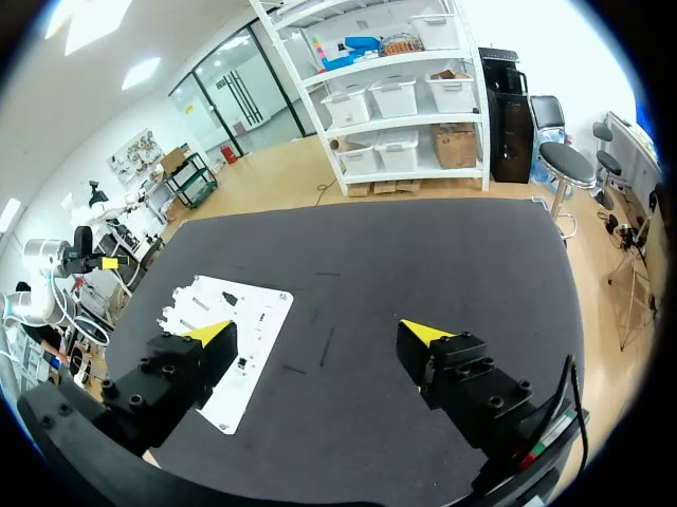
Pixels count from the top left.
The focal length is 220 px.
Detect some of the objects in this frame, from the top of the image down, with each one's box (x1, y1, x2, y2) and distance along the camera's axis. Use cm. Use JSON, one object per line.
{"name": "blue plastic object", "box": [322, 55, 356, 71], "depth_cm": 93.9}
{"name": "white plastic storage bin", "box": [368, 75, 418, 118], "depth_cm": 101.6}
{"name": "white plastic storage bin", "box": [425, 75, 477, 113], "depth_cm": 84.9}
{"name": "white plastic storage bin", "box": [321, 84, 371, 128], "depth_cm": 115.6}
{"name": "cardboard box", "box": [433, 123, 477, 169], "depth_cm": 110.4}
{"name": "white plastic storage bin", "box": [374, 130, 419, 172], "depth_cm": 127.1}
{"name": "white plastic storage bin", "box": [336, 133, 379, 174], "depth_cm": 140.9}
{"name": "red fire extinguisher box", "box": [220, 145, 238, 164], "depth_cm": 331.2}
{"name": "cardboard box", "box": [160, 148, 185, 175], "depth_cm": 273.3}
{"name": "cardboard box", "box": [397, 180, 421, 192], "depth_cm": 144.7}
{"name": "cardboard box", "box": [373, 181, 397, 194], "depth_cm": 151.1}
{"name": "cardboard box", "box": [348, 183, 371, 198], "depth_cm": 164.5}
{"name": "white perforated board", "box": [159, 276, 293, 435], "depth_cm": 35.1}

